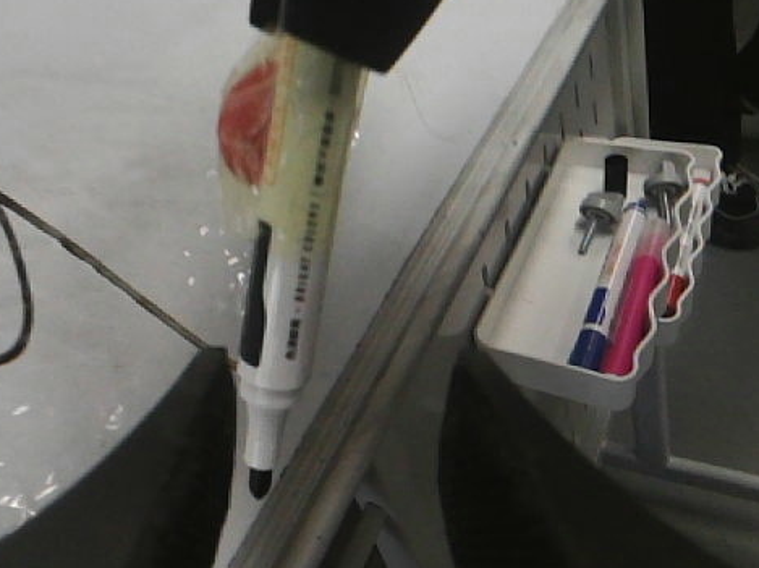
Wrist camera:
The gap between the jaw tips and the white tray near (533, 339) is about thirty-six centimetres.
